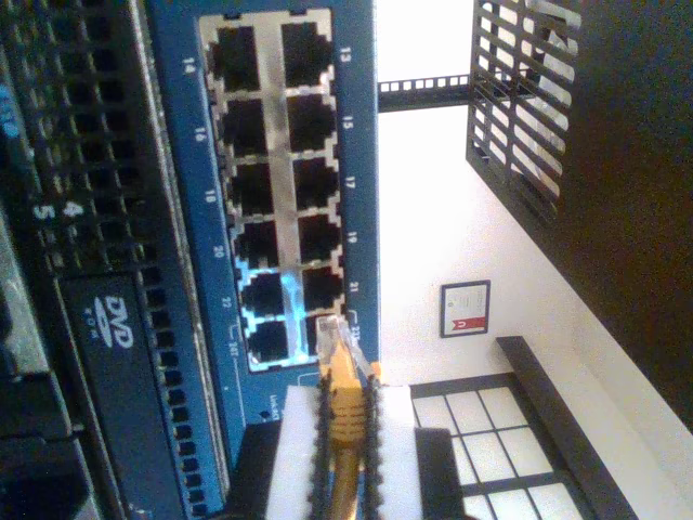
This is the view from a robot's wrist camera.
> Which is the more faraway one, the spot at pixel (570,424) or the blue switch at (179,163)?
It's the spot at pixel (570,424).
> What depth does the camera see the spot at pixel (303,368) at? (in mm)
Approximately 168 mm.
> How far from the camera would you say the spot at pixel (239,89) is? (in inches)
Its depth is about 5.2 in.
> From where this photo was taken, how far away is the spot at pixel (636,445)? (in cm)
It's 415.5 cm away.
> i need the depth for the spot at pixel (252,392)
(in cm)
Roughly 16.9 cm from the viewpoint.
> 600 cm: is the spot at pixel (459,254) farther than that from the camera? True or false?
false
